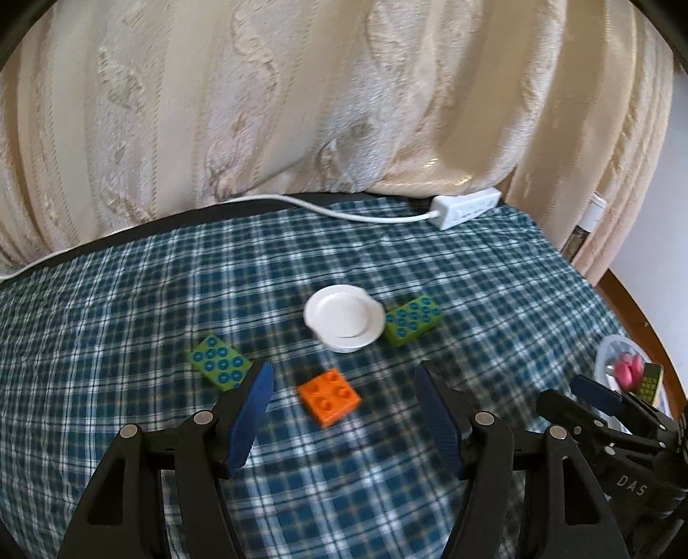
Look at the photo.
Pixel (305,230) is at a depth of 0.341 m.
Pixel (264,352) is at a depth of 0.214 m.
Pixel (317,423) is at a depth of 0.177 m.
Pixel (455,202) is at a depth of 0.359 m.
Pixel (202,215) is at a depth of 0.346 m.
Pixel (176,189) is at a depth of 0.314 m.
